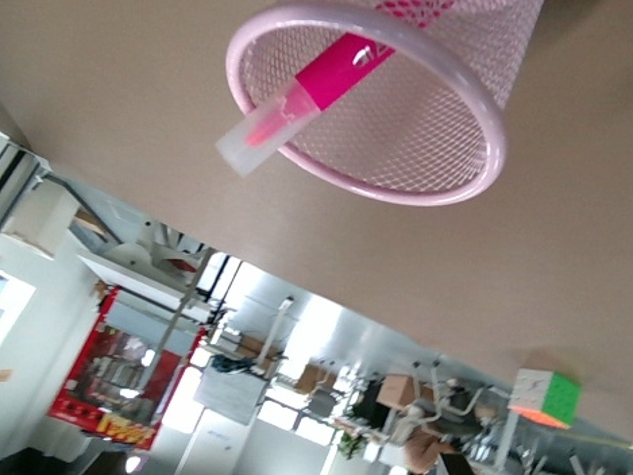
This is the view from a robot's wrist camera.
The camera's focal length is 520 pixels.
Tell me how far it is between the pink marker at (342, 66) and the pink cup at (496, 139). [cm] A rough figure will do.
Approx. 5 cm.

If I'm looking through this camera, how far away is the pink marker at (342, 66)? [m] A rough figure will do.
Approx. 0.15 m.

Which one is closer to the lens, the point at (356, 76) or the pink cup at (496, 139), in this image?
The pink cup at (496, 139).

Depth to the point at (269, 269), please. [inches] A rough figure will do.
Approx. 31 in.

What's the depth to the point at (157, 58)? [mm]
Approx. 359 mm.

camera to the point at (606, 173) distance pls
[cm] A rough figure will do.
Approx. 28 cm.

